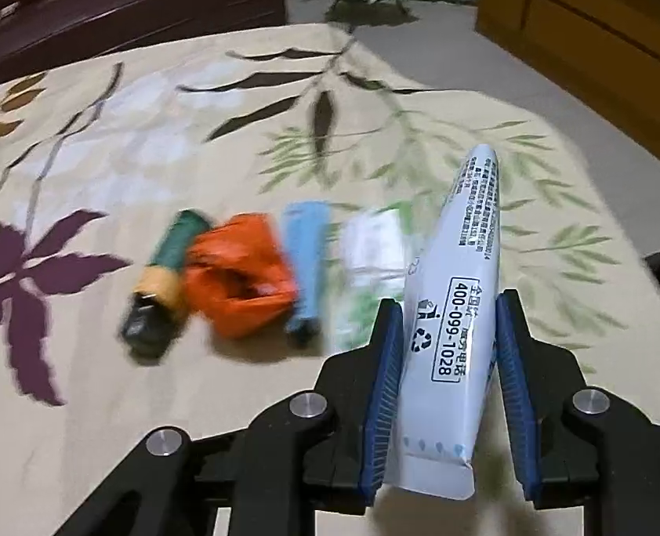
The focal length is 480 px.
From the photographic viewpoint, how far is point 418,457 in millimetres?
100

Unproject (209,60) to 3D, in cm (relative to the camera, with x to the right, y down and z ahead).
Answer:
(-11.9, -18.3, 40.8)

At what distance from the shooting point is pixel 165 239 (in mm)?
216

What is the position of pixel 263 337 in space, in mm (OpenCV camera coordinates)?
(-28, 29, 200)

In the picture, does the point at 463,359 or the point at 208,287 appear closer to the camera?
the point at 463,359

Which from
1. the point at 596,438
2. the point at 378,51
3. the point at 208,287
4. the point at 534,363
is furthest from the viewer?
the point at 378,51

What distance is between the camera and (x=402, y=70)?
1551 mm

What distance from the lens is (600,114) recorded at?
51.22 inches

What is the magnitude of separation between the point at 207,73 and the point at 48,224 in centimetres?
20.9

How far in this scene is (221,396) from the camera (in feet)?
0.604

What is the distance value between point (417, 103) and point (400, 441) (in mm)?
266

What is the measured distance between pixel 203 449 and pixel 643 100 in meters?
1.459

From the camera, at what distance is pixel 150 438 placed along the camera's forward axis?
0.078 metres

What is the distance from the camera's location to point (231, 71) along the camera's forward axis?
38.7cm

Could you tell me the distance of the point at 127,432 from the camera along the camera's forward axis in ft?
0.572

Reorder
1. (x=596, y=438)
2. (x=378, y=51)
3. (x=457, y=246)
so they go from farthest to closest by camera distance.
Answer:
(x=378, y=51), (x=457, y=246), (x=596, y=438)

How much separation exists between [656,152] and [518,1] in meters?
0.753

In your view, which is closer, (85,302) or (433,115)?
(85,302)

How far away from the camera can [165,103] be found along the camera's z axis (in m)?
0.356

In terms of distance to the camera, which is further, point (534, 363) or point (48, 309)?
point (48, 309)

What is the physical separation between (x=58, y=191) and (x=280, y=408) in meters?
0.257

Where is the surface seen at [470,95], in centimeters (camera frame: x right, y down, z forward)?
(9.8, -12.2, 31.7)

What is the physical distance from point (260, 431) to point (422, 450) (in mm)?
39
